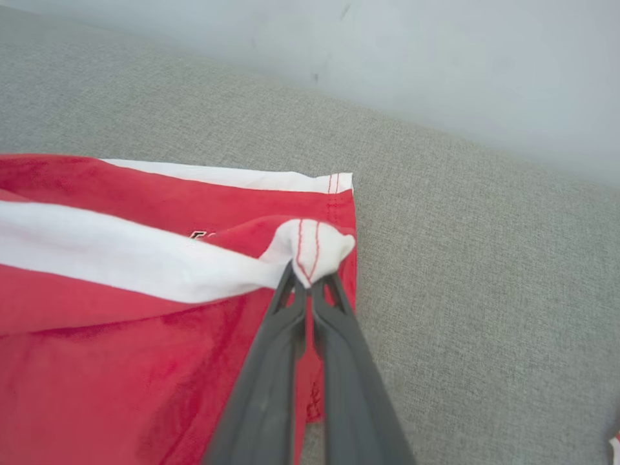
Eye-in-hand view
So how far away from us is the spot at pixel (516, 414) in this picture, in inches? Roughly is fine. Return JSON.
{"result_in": 6}

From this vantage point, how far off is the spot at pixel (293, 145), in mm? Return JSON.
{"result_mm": 255}

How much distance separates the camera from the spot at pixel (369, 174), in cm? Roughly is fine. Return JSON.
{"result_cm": 24}

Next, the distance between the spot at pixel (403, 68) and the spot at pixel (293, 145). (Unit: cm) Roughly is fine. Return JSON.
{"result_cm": 22}

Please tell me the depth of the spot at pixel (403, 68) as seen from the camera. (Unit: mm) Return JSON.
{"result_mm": 387}

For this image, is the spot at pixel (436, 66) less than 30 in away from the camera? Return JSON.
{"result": true}

